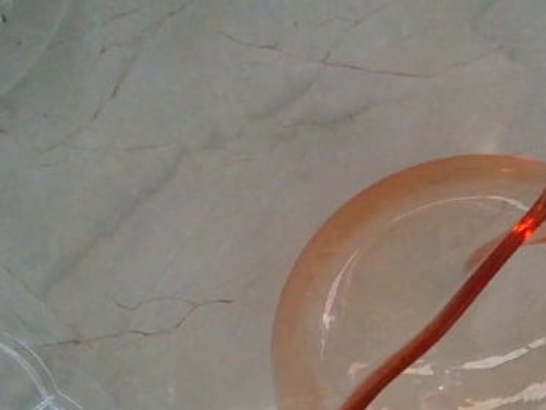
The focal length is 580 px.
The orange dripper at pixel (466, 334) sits 17.0 cm from the camera.
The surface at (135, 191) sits 17.6 cm from the camera.
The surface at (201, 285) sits 17.7 cm from the camera.
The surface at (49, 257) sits 18.1 cm from the camera.
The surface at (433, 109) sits 16.4 cm from the camera.
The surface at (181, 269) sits 17.7 cm from the camera.
